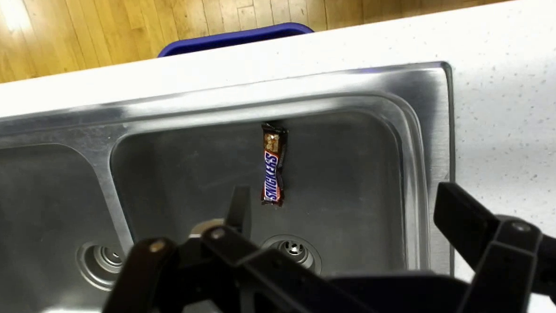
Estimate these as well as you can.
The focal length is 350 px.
Estimate the camera's range to the spot at pixel <95, 144>. No need to be exact.
=> 42 cm
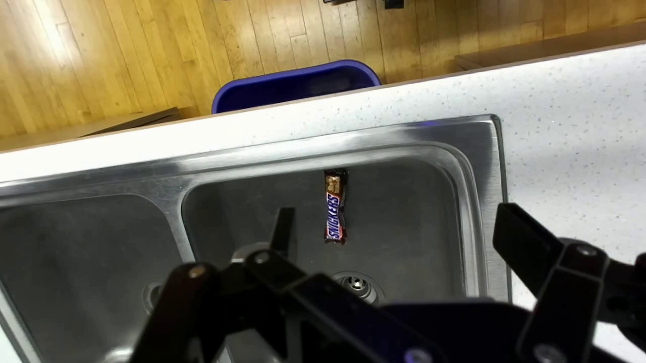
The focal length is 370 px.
Estimate the camera's range to the spot at pixel <15, 228>. No need to be exact.
=> 64 cm
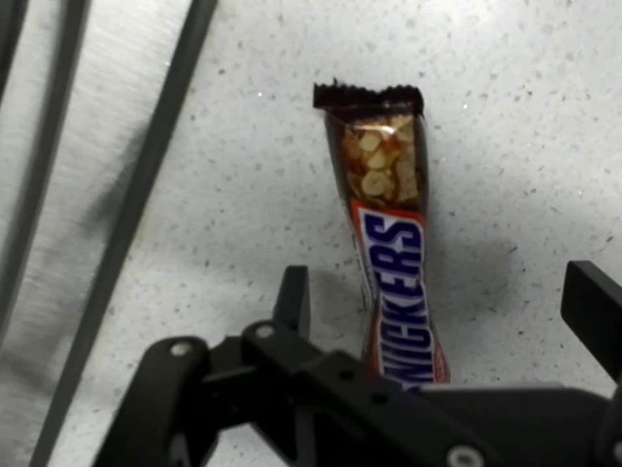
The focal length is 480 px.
Estimate the camera's range to the spot at pixel <117, 110>. No need to be exact.
=> 16 cm
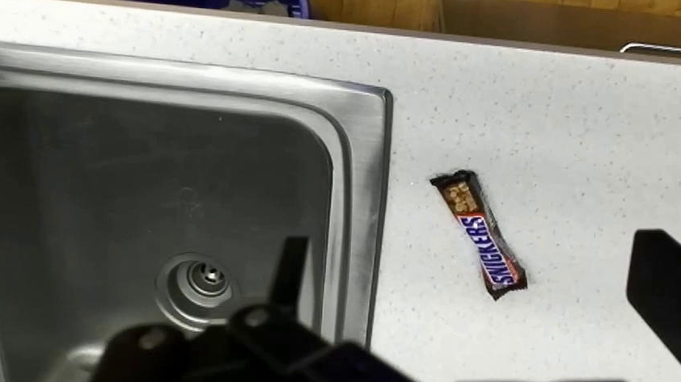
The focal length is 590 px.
Estimate the camera's range to the spot at pixel <32, 363>. No need to be exact.
=> 71 cm
